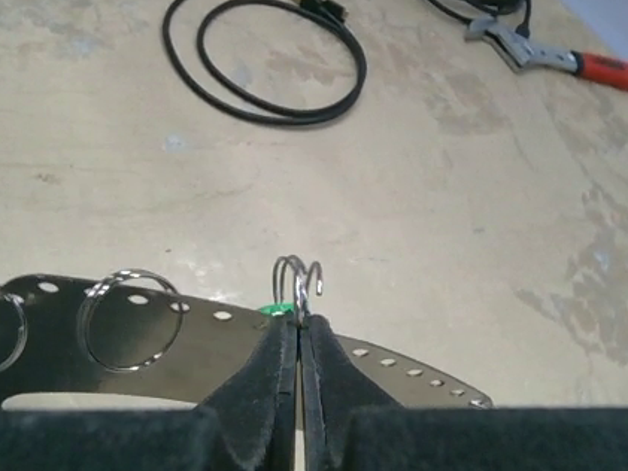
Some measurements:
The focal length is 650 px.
When you look at this picture and think about how far things are from the camera, which would you say is nearer, the surface at (346,103) or the surface at (103,251)? Answer in a sentence. -> The surface at (346,103) and the surface at (103,251) differ in depth, and the closer of them is the surface at (103,251).
Which of the surface at (305,245) or the surface at (369,111) is the shorter distance from the camera? Answer in a sentence. -> When the surface at (305,245) and the surface at (369,111) are compared by distance to the camera, the closer is the surface at (305,245).
I'm checking: the surface at (515,340) further than 100 cm from the camera? -> no
Estimate the true distance between the surface at (515,340) and the surface at (369,111). (in centimeters) Answer in a sentence. -> In the real scene, the surface at (515,340) and the surface at (369,111) are separated by 21.3 cm, point to point.
